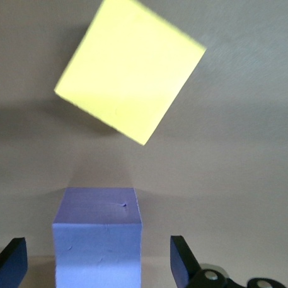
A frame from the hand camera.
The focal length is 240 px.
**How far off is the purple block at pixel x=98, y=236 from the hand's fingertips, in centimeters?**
approx 0.5 cm

